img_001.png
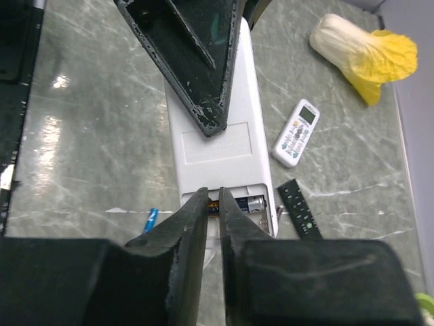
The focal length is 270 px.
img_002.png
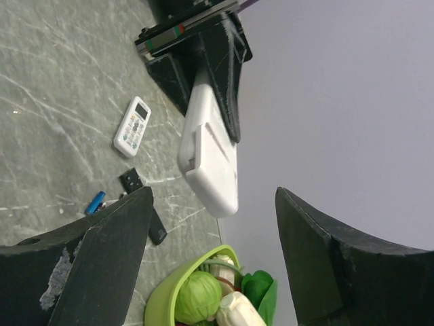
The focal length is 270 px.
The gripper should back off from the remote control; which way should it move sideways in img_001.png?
left
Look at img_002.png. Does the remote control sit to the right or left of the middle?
left
